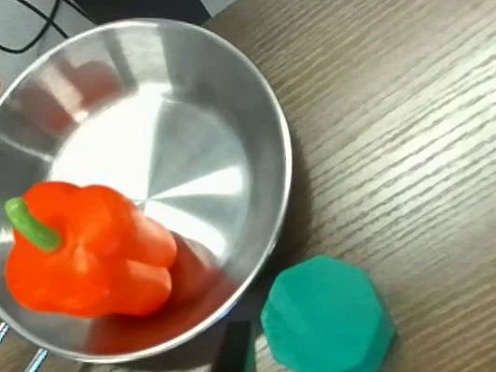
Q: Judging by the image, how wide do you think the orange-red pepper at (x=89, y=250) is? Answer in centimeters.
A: Just about 5.9 cm.
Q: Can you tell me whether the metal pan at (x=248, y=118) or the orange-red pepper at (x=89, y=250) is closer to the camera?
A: It looks like the orange-red pepper is nearer.
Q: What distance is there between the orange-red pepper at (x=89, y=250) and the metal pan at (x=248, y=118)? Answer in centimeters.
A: Approximately 8.6 cm.
